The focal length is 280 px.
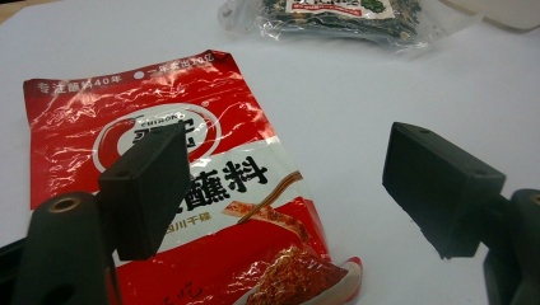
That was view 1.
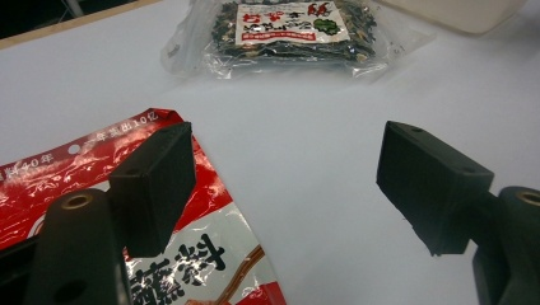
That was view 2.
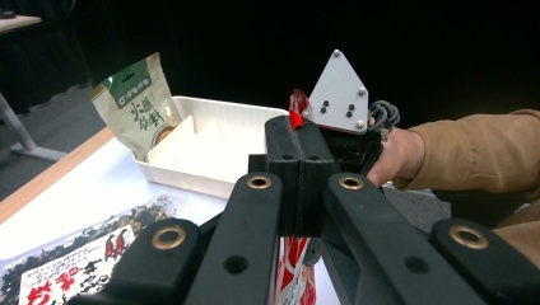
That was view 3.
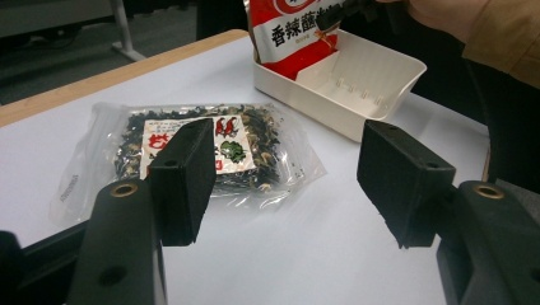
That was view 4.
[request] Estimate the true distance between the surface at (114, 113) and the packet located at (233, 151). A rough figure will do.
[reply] Approximately 172 mm.
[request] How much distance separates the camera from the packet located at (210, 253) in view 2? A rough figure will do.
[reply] It's about 162 mm away.
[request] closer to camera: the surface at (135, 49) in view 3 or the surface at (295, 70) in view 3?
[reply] The surface at (295, 70) in view 3 is closer.
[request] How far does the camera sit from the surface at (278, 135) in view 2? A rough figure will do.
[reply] Its depth is about 232 mm.
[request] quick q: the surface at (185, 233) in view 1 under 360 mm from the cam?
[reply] Yes
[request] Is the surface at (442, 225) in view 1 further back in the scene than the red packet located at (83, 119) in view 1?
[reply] No
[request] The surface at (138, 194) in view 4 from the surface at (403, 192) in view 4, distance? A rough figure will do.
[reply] Close to 75 mm.
